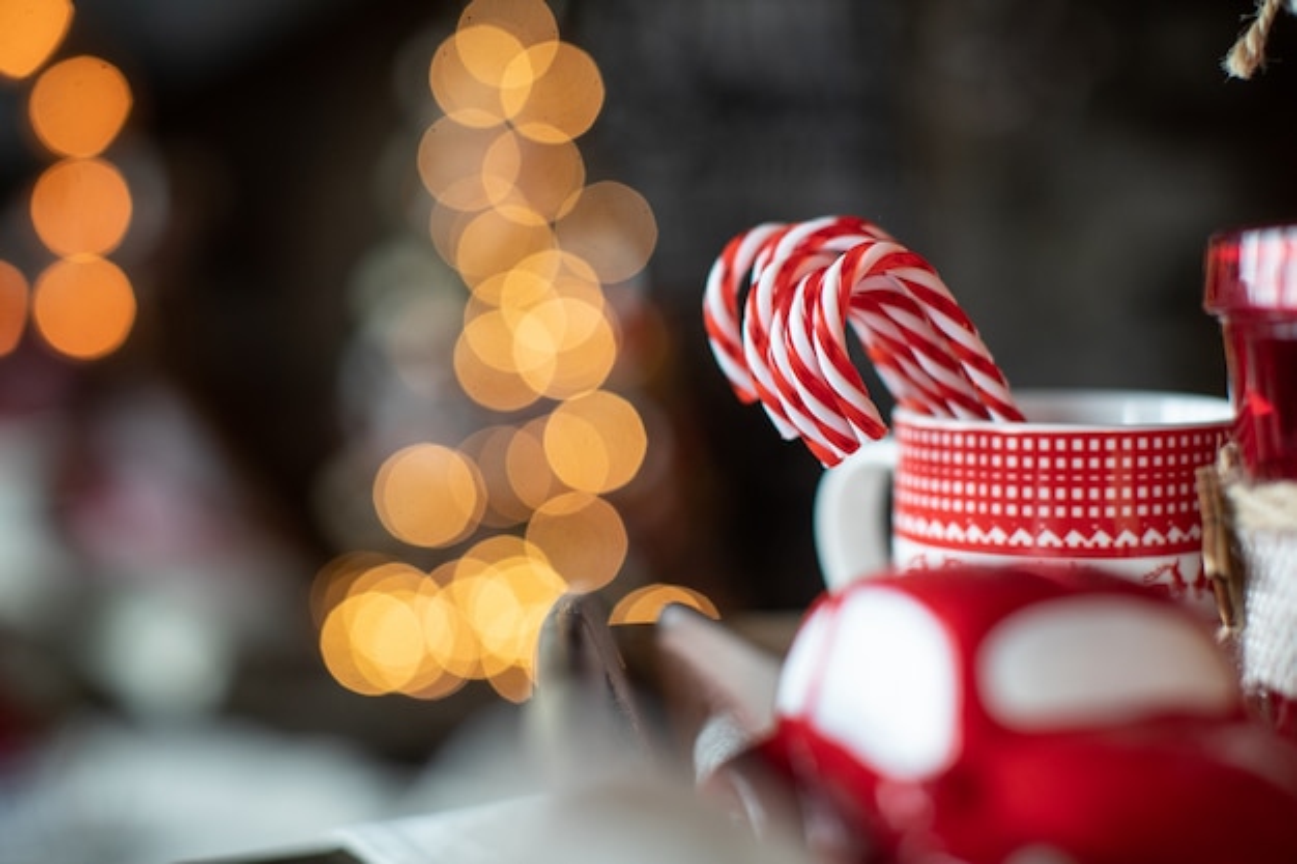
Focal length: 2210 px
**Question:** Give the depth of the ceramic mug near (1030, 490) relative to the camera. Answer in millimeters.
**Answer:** 519mm, roughly.

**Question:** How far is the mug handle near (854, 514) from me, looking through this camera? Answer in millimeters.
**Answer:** That's 604mm.

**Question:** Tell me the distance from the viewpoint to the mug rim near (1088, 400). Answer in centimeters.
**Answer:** Somewhere near 57.5cm.

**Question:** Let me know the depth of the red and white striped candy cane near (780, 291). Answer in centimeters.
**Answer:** Estimated at 53.1cm.

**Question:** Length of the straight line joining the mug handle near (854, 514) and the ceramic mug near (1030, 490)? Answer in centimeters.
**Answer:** Roughly 9.1cm.

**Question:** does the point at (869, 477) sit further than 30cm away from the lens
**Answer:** Yes.

